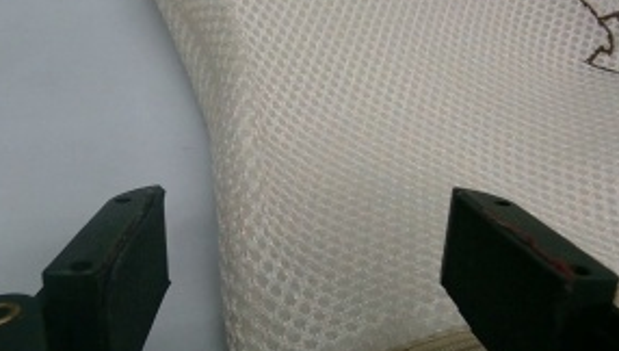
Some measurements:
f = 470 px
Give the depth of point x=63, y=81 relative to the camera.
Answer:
Approximately 0.159m.
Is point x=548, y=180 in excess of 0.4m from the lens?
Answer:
No
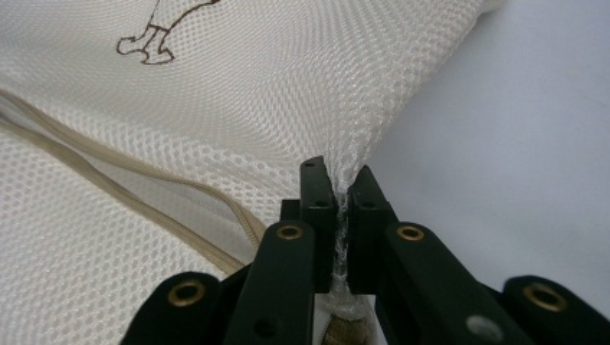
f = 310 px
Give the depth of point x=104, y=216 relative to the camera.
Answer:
Approximately 0.133m.
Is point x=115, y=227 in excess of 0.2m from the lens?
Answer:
No
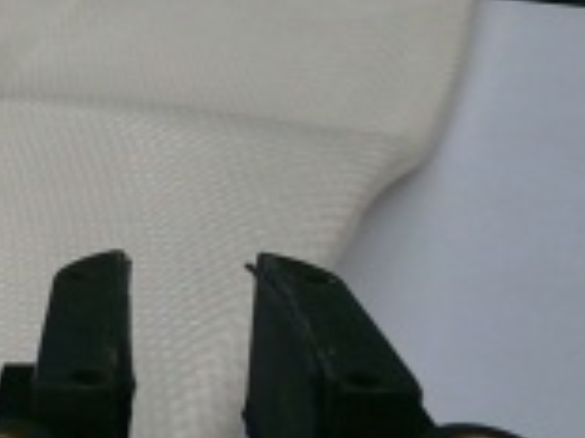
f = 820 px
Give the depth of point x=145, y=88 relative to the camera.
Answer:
Approximately 0.346m.
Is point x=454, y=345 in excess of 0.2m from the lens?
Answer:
Yes
